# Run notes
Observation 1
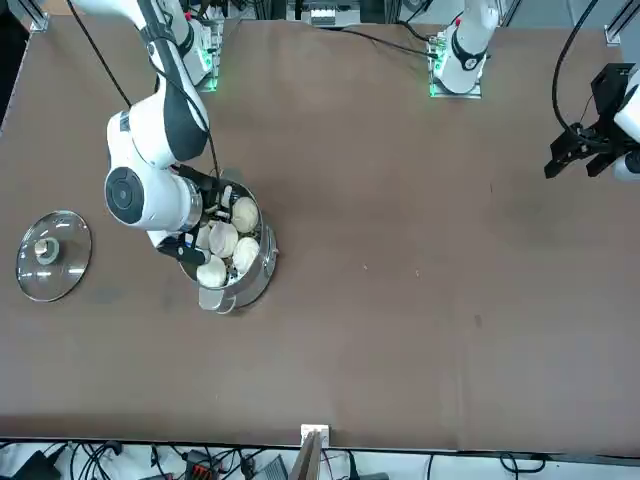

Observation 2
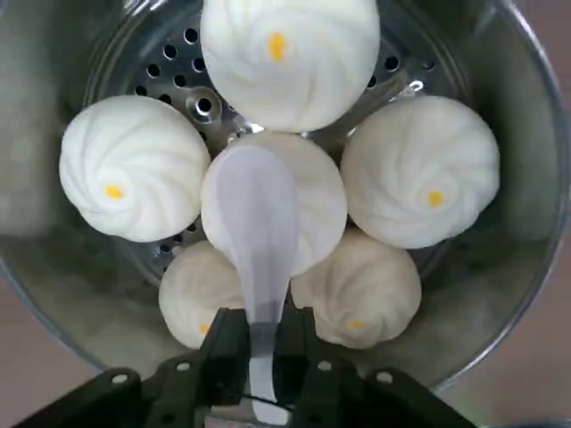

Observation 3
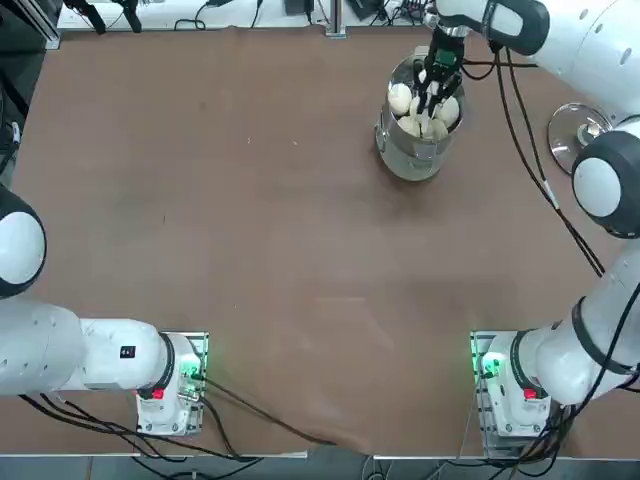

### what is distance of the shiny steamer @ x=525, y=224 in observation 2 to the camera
It's roughly 151 millimetres from the lens.

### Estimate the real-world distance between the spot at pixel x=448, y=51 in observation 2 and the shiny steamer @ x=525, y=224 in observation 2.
Close to 91 millimetres.

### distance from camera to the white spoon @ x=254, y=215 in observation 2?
Approximately 142 millimetres.

